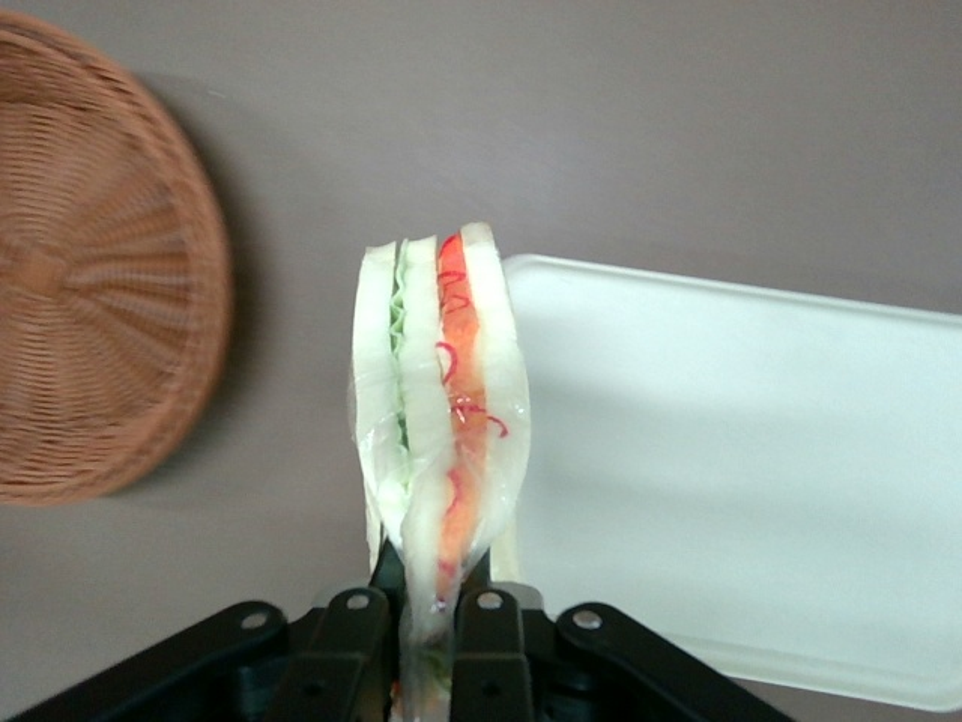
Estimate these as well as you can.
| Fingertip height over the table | 23.4cm |
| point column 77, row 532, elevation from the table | 0.0cm |
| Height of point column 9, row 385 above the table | 1.5cm |
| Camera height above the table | 38.6cm |
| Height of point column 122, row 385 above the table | 1.6cm |
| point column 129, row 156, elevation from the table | 1.7cm |
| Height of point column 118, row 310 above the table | 1.6cm |
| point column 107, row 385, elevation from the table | 1.6cm |
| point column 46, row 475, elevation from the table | 4.4cm |
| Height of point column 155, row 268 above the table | 1.6cm |
